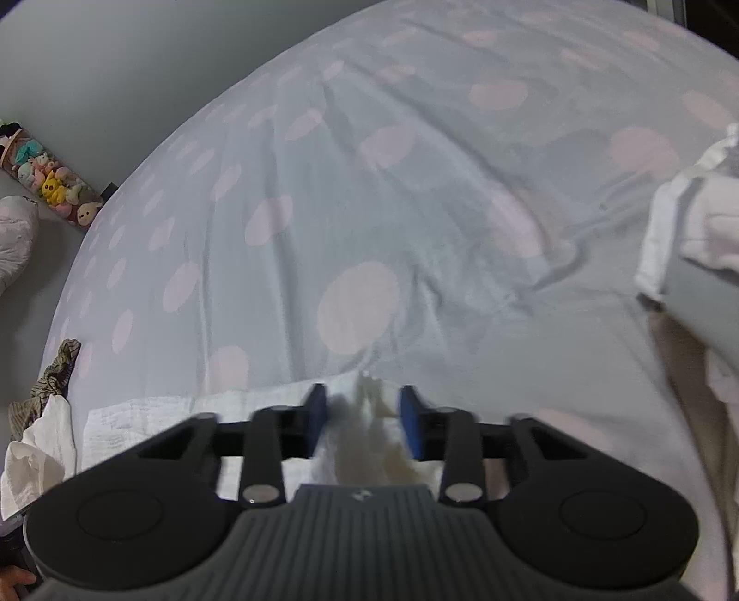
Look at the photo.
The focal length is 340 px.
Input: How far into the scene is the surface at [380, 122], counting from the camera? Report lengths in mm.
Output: 350 millimeters
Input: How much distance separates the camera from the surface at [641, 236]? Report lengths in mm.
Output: 169 millimeters
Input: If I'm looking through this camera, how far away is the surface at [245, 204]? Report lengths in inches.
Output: 15.5 inches
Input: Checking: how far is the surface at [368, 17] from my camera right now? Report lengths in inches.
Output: 25.3 inches
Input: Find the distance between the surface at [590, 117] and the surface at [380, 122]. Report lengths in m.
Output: 0.230 meters
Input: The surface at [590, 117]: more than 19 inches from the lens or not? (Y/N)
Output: N
